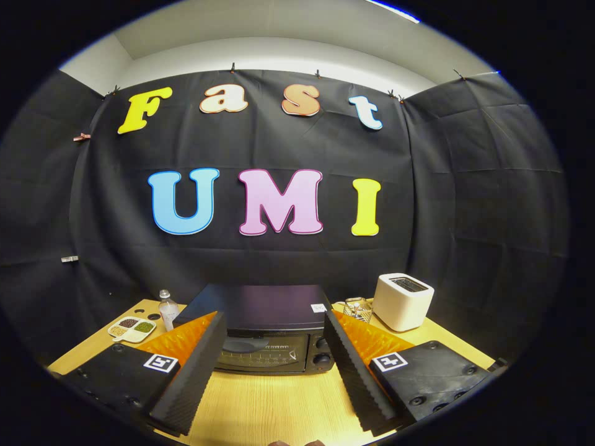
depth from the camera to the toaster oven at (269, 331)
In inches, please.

Around 12.2 in.

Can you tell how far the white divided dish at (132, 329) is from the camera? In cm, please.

Around 39.4 cm.

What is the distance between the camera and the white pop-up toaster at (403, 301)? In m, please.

Around 0.497 m.

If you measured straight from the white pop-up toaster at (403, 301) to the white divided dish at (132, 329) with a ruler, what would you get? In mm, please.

Around 848 mm.

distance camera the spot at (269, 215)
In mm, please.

Around 860 mm.

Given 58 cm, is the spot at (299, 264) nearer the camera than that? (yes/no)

No.

